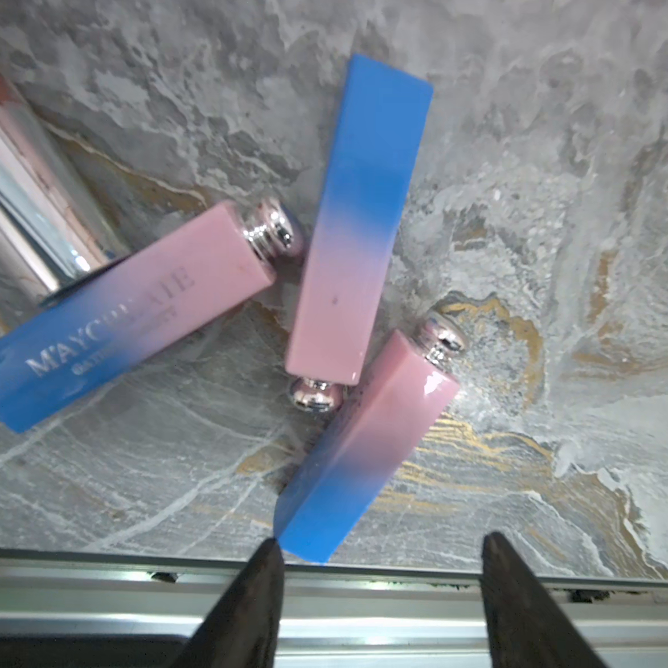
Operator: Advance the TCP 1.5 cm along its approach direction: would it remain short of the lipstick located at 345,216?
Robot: yes
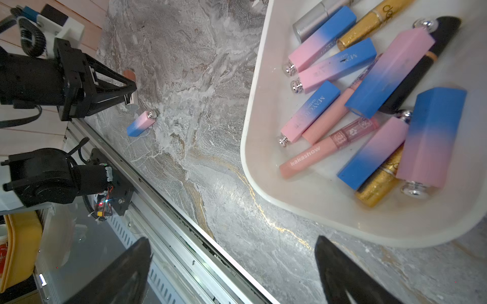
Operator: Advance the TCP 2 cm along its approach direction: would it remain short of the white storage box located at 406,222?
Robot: yes
